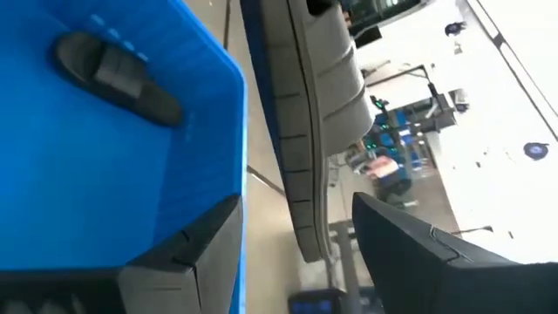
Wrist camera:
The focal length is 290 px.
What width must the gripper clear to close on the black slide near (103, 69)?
99 millimeters
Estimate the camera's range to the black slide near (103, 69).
483 millimeters
